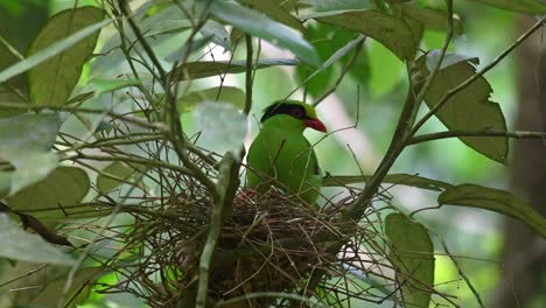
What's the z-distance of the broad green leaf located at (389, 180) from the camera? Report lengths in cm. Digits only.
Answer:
101
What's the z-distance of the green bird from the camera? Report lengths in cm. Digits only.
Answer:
114
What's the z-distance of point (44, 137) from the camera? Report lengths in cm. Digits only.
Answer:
77
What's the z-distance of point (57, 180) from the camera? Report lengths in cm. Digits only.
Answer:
100
